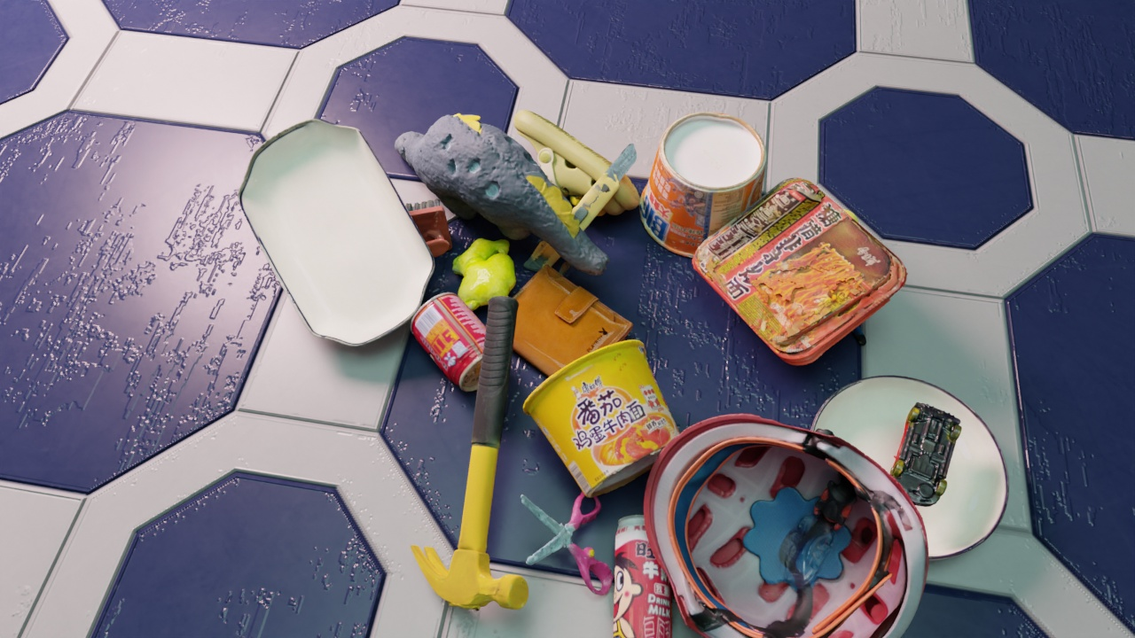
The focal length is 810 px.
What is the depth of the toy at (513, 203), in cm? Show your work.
Edges: (443, 116), (601, 274)
Actual size: about 25.8 cm
Size in pixels = sqrt((601 - 443)^2 + (274 - 116)^2) = 223 px
Depth = focal length * actual size / size in pixels = 810 * 25.8 / 223 = 93.7 cm
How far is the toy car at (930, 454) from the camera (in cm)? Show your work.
Edges: (943, 411), (914, 503)
Actual size: about 9.3 cm
Size in pixels = sqrt((943 - 914)^2 + (503 - 411)^2) = 96 px
Depth = focal length * actual size / size in pixels = 810 * 9.3 / 96 = 78.5 cm
